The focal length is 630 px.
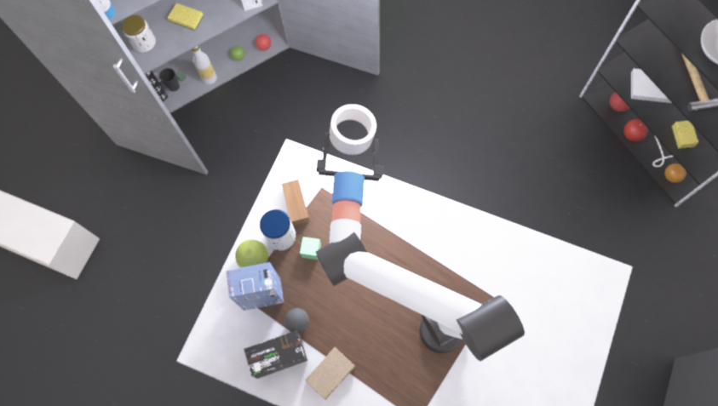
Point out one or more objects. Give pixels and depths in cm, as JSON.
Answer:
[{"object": "block", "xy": [295, 202], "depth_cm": 159.1}, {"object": "cube", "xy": [310, 248], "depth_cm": 153.9}, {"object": "ball", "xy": [296, 320], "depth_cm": 146.5}]

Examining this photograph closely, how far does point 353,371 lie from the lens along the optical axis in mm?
1477

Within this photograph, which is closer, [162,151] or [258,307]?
[258,307]

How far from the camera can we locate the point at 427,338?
57.60 inches

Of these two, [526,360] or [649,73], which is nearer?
[526,360]

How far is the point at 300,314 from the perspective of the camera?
4.831ft

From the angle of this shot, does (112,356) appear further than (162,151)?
No

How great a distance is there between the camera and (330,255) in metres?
1.184

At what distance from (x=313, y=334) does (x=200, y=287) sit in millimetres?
940

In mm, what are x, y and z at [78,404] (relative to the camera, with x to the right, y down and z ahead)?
(-970, 699, 2193)

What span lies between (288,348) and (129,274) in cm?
115.4

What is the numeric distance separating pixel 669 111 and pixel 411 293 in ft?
5.392

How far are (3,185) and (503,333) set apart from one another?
7.254 ft

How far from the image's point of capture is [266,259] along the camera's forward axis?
1.530 m

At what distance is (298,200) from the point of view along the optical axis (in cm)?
159.2

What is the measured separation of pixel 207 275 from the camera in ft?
7.666

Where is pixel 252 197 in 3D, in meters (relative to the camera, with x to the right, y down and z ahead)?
(-0.409, -0.020, 2.435)

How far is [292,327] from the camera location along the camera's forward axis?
1468 millimetres
